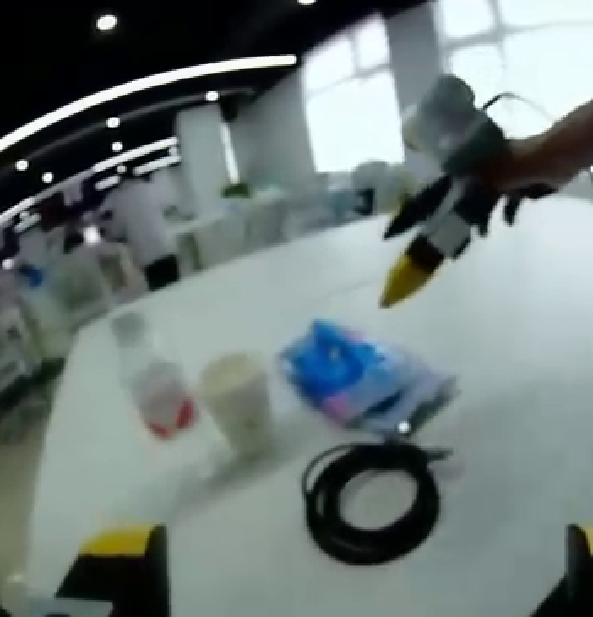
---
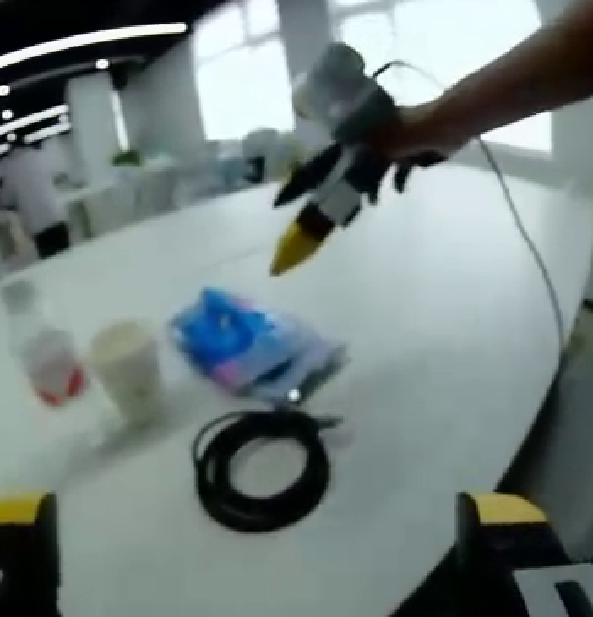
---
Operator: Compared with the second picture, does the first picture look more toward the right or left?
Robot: Left
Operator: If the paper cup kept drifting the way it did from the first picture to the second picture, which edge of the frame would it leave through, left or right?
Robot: Left
